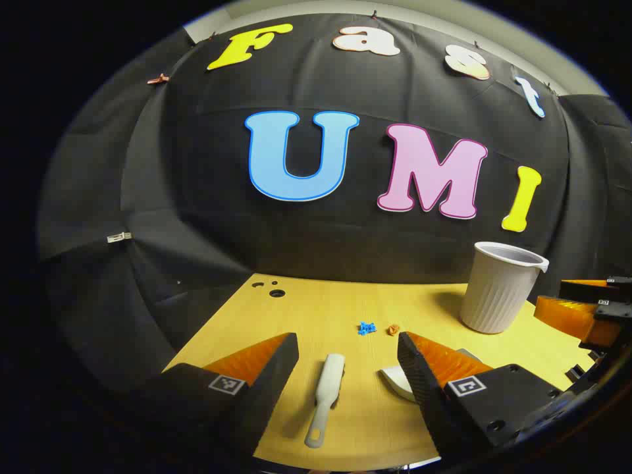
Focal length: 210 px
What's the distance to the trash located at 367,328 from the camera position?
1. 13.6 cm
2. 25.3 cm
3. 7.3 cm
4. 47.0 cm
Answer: 4
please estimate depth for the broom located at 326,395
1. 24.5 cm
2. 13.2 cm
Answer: 1
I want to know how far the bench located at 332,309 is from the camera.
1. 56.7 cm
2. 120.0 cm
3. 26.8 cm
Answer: 1
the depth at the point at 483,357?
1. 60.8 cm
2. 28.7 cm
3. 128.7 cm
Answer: 2
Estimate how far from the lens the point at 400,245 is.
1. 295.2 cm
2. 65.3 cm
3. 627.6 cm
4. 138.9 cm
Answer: 2
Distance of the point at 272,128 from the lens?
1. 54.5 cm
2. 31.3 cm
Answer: 1
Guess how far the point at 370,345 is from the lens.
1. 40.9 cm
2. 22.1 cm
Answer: 1
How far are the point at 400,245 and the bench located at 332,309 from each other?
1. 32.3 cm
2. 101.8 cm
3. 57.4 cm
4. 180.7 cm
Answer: 1
